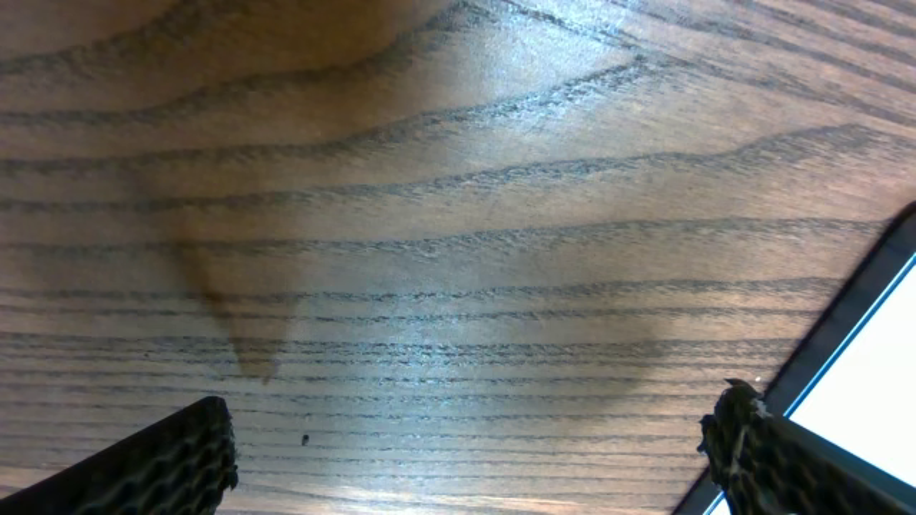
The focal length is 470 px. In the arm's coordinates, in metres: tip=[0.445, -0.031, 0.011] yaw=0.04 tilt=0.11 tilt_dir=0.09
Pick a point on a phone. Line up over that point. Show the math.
Phone: at (840, 391)
Going straight down, the gripper lands at: (447, 366)
Gap right in the image: about 0.107 m
Gap up in the image: about -0.013 m
Image right, in the arm's axes = (cos(yaw), sin(yaw)) = (cos(0.04), sin(0.04)) = (0.999, 0.040)
Image up, in the arm's axes = (-sin(yaw), cos(yaw)) = (-0.040, 0.999)
Move = gap right * image right + gap up * image up = 0.107 * (0.999, 0.040) + (-0.013) * (-0.040, 0.999) = (0.107, -0.009) m
New position = tip + move = (0.445, -0.031) + (0.107, -0.009) = (0.552, -0.040) m
Length of the move = sqrt(0.107^2 + (-0.009)^2) = 0.107 m
Lined up before the move (within 0.02 m)? 0.107 >= 0.02, so no
